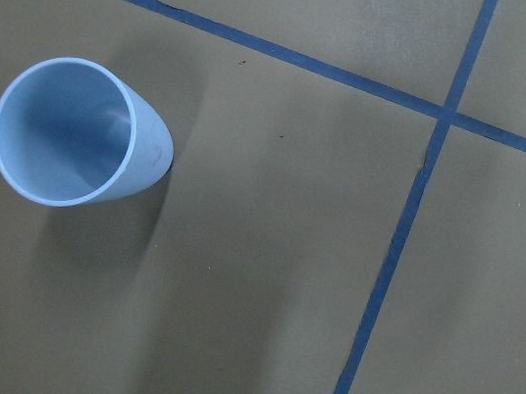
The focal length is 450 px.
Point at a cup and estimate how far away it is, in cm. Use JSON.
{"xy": [78, 139], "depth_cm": 30.6}
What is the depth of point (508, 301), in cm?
32.8
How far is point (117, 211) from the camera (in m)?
0.34
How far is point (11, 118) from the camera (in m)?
0.25
